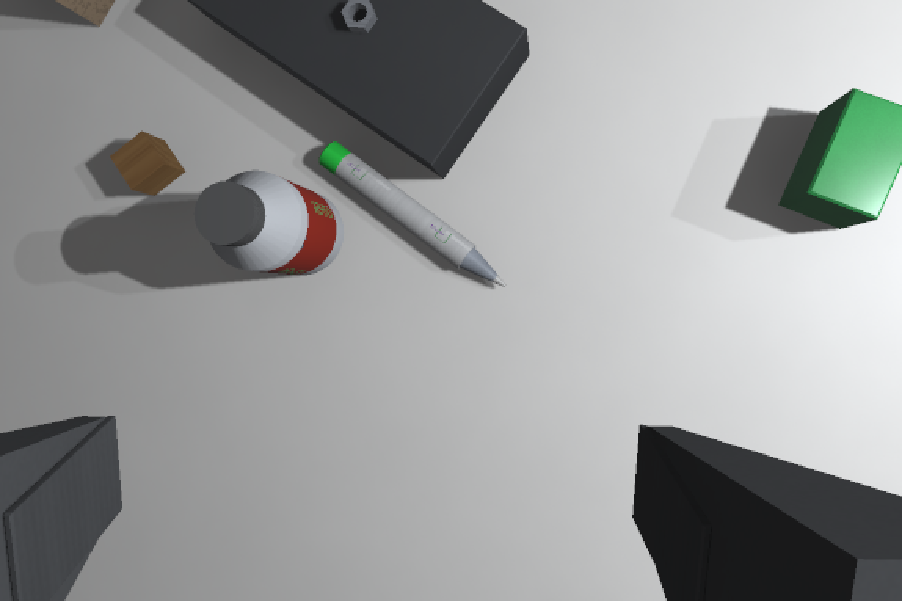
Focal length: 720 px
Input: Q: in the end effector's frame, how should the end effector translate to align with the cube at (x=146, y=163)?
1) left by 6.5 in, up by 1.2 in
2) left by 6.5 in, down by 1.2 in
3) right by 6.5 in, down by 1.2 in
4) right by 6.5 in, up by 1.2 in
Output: 1) left by 6.5 in, up by 1.2 in
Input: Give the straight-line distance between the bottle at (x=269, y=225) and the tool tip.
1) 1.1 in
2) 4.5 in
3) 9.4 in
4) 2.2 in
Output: 3) 9.4 in
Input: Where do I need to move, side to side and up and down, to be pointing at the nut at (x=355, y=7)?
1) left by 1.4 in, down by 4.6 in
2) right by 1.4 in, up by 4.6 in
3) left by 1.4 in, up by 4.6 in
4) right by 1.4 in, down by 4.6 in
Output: 3) left by 1.4 in, up by 4.6 in
